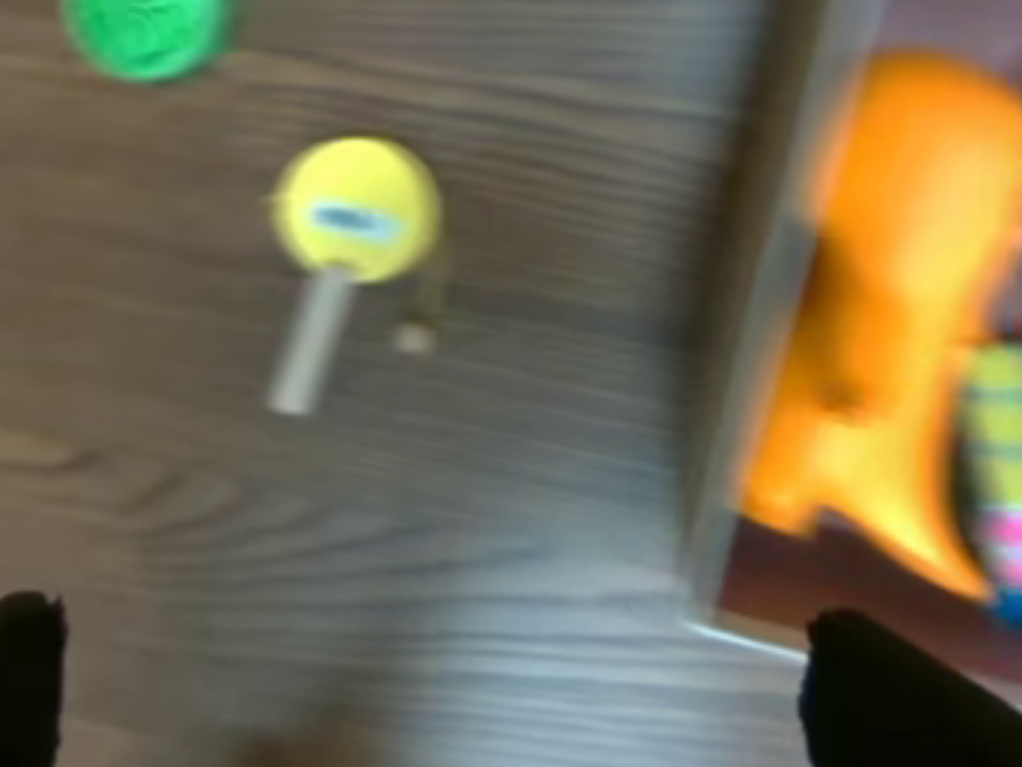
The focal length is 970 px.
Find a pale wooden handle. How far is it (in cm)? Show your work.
Pixel: (328, 283)
Edge pixels: (287, 415), (337, 265)
Size in the image = sqrt((337 - 287)^2 + (415 - 265)^2) = 158 px
Physical size ≈ 5.8 cm
Distance = focal length * physical size / size in the image = 970 * 5.8 / 158 = 35.6 cm
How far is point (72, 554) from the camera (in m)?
0.39
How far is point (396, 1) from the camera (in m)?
0.32
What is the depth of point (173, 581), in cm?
38.4
